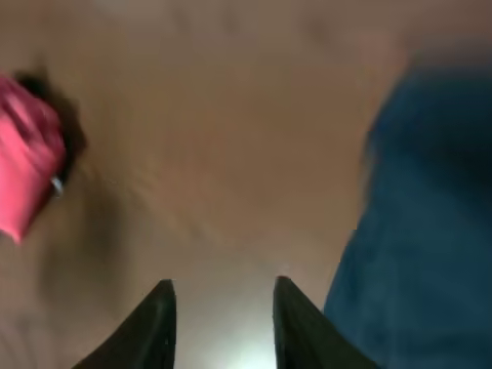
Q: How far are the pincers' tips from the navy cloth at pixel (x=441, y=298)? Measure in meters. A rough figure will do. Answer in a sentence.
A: The gap from the gripper tips to the navy cloth at pixel (x=441, y=298) is around 0.22 m.
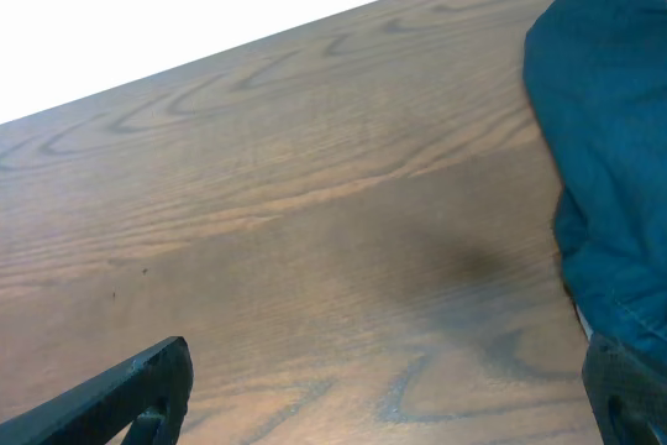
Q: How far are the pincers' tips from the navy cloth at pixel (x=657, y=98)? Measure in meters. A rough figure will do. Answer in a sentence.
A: The gap from the gripper tips to the navy cloth at pixel (x=657, y=98) is around 0.38 m.
